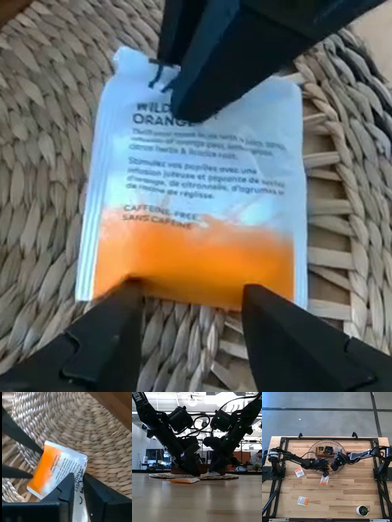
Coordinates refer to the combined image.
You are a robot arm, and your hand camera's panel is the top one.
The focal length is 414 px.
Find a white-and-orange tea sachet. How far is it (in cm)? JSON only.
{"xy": [191, 178], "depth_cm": 11.6}
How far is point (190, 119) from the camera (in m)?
0.115
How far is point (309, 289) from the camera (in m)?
0.120
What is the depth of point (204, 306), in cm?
11.3
